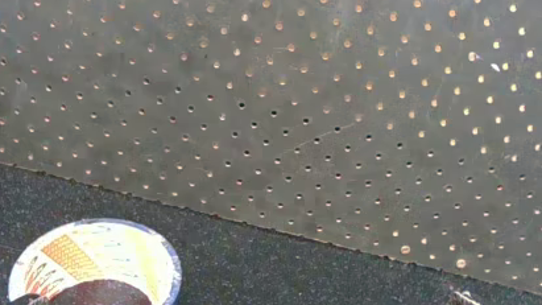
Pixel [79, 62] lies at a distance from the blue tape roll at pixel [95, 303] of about 18.3 cm.
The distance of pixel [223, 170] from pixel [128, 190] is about 8.7 cm.
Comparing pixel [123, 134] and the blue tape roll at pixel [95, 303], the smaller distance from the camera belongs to the blue tape roll at pixel [95, 303].
